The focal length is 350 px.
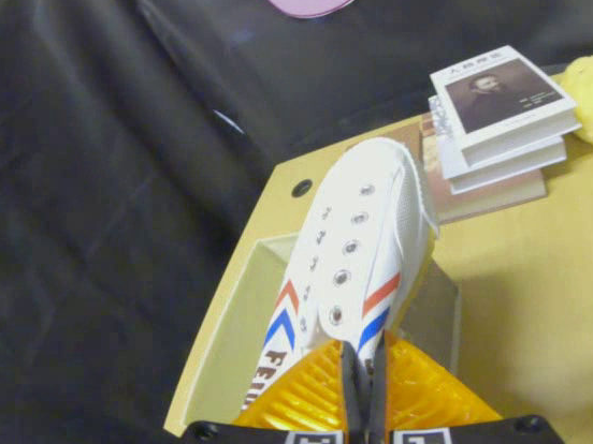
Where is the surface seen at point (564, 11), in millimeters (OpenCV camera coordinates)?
(538, -516, 447)

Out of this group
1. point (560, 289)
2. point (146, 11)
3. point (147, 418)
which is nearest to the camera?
point (560, 289)

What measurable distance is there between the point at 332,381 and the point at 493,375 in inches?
11.84

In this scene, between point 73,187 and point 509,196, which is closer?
point 509,196

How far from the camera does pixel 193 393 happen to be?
297mm

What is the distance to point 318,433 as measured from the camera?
7.2 cm

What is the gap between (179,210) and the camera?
3.130 feet

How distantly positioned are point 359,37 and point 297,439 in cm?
89.8

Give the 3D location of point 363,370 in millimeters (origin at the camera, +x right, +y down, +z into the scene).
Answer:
(22, 64, 119)

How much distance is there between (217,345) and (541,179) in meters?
0.454

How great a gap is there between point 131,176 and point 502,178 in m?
0.848

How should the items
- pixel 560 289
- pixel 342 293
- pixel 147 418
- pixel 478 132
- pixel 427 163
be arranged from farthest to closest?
pixel 147 418 → pixel 427 163 → pixel 478 132 → pixel 560 289 → pixel 342 293

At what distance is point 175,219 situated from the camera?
3.084 feet

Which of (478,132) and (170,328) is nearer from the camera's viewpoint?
(478,132)

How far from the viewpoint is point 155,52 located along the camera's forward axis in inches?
35.09

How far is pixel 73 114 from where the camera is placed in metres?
0.741

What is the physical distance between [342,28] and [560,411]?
0.935m

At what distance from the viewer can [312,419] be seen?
0.086 metres

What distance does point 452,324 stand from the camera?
35.3 cm

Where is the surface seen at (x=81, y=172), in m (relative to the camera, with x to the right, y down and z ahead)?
(-0.545, -0.127, 0.754)

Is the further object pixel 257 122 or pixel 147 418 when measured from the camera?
pixel 257 122

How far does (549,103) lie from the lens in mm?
340

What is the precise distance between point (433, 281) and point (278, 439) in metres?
0.289
